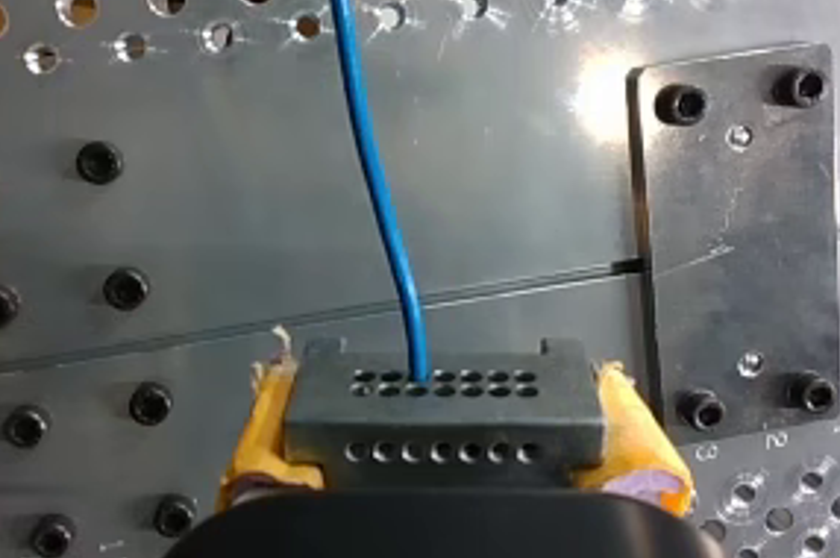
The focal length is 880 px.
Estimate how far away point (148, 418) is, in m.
0.221
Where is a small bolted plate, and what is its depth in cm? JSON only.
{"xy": [726, 236], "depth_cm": 22.8}
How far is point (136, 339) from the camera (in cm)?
21.8
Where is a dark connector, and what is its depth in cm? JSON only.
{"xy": [442, 409], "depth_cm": 11.2}
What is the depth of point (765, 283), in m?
0.231
